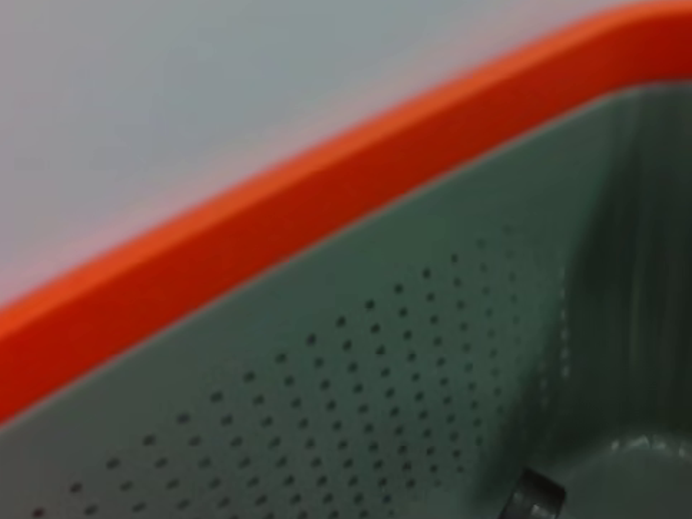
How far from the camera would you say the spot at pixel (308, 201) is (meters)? 0.219 m
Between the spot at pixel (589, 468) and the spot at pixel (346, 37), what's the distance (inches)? 8.2 in
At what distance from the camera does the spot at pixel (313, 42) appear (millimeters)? 209 mm
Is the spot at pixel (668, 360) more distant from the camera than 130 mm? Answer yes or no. yes
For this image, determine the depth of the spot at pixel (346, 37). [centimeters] 21.3 cm
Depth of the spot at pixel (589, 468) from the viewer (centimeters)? 33.9 cm
